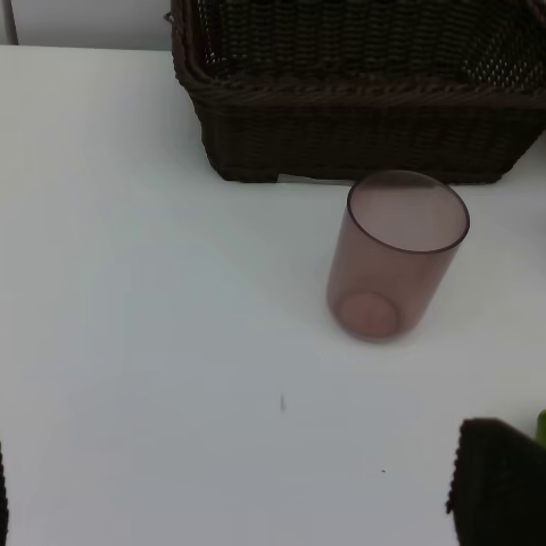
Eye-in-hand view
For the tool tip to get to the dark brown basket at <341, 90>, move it 3 inches to the right, 0 inches up and 14 inches forward.
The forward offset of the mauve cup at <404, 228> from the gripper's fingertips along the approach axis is 12 inches.
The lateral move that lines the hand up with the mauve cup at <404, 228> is 5 inches to the right.
